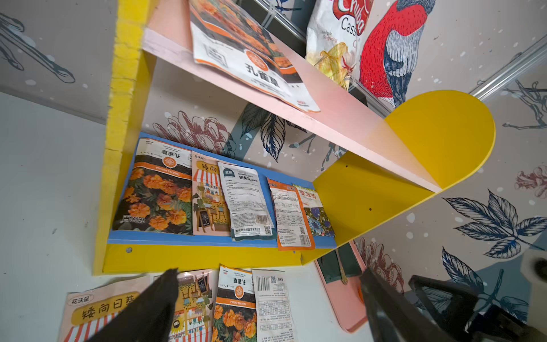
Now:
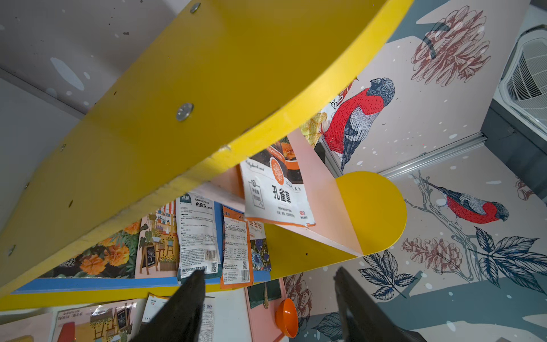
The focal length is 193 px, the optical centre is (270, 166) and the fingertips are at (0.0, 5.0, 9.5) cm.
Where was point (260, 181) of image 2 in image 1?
[225, 53]
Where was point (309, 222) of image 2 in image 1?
[311, 109]
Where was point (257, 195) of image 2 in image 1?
[217, 57]
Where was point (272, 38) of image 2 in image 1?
out of view
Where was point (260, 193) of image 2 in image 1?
[223, 58]
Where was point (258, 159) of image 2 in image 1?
[225, 43]
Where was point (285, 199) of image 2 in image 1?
[269, 80]
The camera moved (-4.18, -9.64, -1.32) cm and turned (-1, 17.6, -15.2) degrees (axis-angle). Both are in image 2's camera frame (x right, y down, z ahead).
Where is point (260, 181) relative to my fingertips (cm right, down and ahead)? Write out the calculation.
Match in image 1: (225, 53)
Lens distortion: small
Without the rotation = (225, 53) rotated by (1, -17.6, 15.2) degrees = (193, 19)
Shift in y = 19 − 181 = -162 px
Pixels from centre = 19 − 166 = -147 px
Depth = (focal length × move down − pixels from centre × move ahead) / shift = (193 × (-9.64) − (-147) × (-1.32)) / (-162) = (-1860.52 − 194.04) / (-162) = -2054.56 / (-162) = 12.7 cm
Right of the camera = (x − centre x) × depth / focal length = (260 − 270) × 12.7 / 193 = -0.7 cm
Down from the camera = (y − centre y) × depth / focal length = (181 − 166) × 12.7 / 193 = 1.0 cm
From the fingertips = (right, down, depth) − fingertips = (-0.7, 1.0, 12.7) − (0.0, 5.0, 9.5) = (-0.7, -4.0, 3.2) cm
If I closed now, would that point be between the fingertips? no
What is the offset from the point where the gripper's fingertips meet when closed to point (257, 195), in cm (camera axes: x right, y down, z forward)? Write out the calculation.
Match in image 1: (217, 57)
Lens distortion: small
Without the rotation = (217, 57) rotated by (1, -17.6, 15.2) degrees = (182, 19)
Shift in y = 19 − 195 = -176 px
Pixels from centre = 19 − 166 = -147 px
Depth = (focal length × move down − pixels from centre × move ahead) / shift = (193 × (-9.64) − (-147) × (-1.32)) / (-176) = (-1860.52 − 194.04) / (-176) = -2054.56 / (-176) = 11.7 cm
Right of the camera = (x − centre x) × depth / focal length = (257 − 270) × 11.7 / 193 = -0.8 cm
Down from the camera = (y − centre y) × depth / focal length = (195 − 166) × 11.7 / 193 = 1.8 cm
From the fingertips = (right, down, depth) − fingertips = (-0.8, 1.8, 11.7) − (0.0, 5.0, 9.5) = (-0.8, -3.2, 2.2) cm
If I closed now, would that point be between the fingertips? no
